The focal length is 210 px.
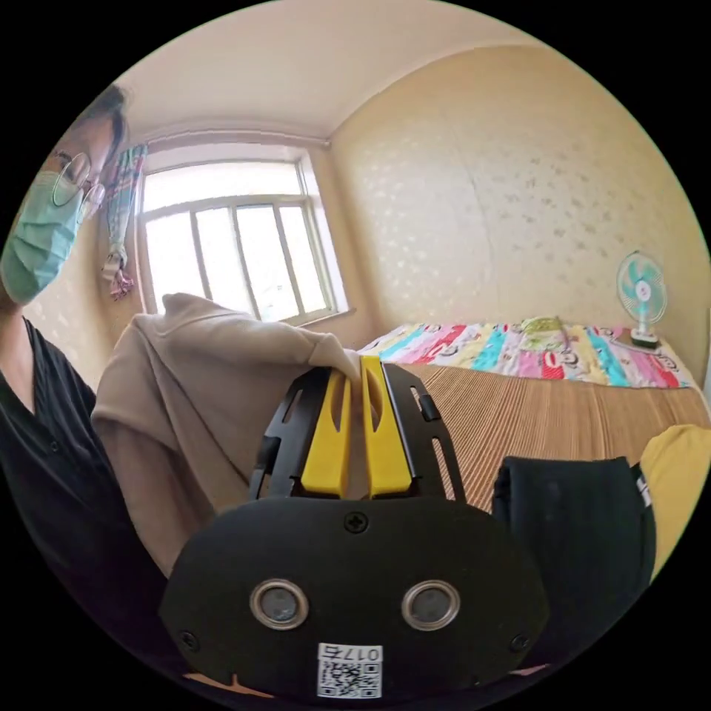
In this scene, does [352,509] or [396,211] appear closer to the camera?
[352,509]

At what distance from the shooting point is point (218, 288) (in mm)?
1692

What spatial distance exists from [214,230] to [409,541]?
8.347 feet

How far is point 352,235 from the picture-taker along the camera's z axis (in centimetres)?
234.5

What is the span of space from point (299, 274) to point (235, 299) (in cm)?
83.6

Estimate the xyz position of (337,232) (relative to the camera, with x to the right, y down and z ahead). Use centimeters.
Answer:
(-22.0, -162.1, 228.3)

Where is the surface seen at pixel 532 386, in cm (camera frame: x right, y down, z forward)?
(79.8, 10.7, 71.9)

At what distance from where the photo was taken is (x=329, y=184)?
2.11 meters

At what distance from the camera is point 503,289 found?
55.51 inches

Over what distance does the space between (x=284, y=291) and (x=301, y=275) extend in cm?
31.1

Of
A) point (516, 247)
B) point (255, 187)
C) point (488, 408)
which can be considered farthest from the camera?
point (255, 187)

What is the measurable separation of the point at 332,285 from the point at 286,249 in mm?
716

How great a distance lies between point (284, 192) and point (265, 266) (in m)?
1.12

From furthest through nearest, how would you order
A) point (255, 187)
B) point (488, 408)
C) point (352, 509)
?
point (255, 187), point (488, 408), point (352, 509)

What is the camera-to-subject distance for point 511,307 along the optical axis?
1.41 meters

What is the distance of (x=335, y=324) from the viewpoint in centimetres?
232.8

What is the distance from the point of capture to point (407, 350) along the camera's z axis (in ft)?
5.22

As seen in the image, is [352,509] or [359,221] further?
[359,221]

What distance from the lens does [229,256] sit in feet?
5.71

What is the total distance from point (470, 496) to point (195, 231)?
2.71m

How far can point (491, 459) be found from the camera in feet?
1.65

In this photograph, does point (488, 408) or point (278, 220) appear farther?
point (278, 220)

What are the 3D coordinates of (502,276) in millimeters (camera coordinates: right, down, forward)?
(1226, -710, 1373)
